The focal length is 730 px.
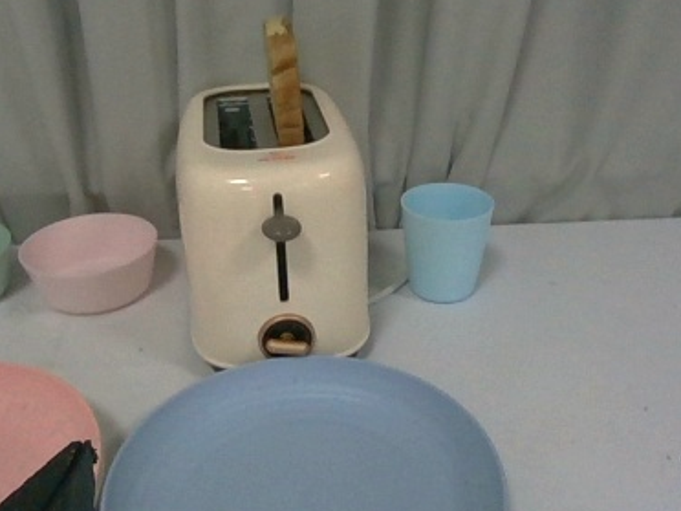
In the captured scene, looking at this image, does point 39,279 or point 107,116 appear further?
point 107,116

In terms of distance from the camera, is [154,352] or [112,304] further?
[112,304]

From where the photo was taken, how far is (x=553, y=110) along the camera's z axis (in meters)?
0.69

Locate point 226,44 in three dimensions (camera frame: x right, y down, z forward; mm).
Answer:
(-98, -180, 625)

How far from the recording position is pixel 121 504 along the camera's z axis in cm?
39.8

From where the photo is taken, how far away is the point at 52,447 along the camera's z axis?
0.46 metres

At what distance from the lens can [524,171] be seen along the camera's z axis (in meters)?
0.73

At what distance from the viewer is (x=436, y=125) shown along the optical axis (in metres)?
0.68

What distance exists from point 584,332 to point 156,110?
1.365 ft

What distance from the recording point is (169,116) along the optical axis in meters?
0.67

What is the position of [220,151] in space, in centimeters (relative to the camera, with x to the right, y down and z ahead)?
(-8.1, -7.0, 49.3)

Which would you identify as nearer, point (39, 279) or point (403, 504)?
point (403, 504)

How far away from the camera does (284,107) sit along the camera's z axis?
1.703 ft

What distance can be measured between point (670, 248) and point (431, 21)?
1.085 ft

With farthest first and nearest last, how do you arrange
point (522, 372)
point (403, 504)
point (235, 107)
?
point (235, 107) > point (522, 372) > point (403, 504)

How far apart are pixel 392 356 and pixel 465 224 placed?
122 mm

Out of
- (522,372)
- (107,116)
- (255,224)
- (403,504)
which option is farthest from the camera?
(107,116)

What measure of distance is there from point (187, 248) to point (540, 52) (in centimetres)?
36.7

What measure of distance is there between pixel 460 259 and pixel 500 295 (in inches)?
2.43

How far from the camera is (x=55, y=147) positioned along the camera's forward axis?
665 mm

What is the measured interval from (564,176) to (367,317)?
30.5cm

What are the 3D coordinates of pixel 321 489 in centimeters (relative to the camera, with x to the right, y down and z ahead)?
(-1.2, 14.0, 42.9)

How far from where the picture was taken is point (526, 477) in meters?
0.45
